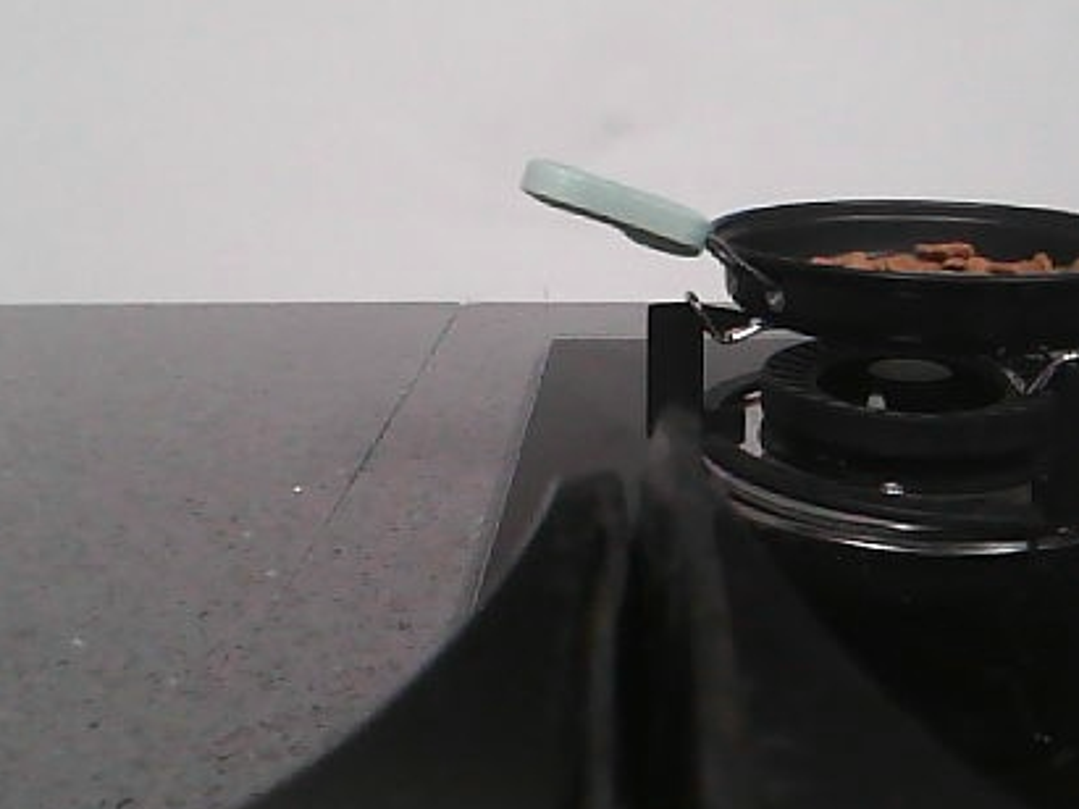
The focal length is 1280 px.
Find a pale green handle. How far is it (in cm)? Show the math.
Position in the image: (615, 206)
Endpoints: (524, 178), (708, 239)
Size in the image = sqrt((708 - 524)^2 + (239 - 178)^2) = 194 px
True size: about 6.3 cm
Depth = focal length * true size / size in the image = 1280 * 6.3 / 194 = 41.6 cm
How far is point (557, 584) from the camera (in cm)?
9.8
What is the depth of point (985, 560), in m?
0.40
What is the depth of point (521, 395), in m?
0.58
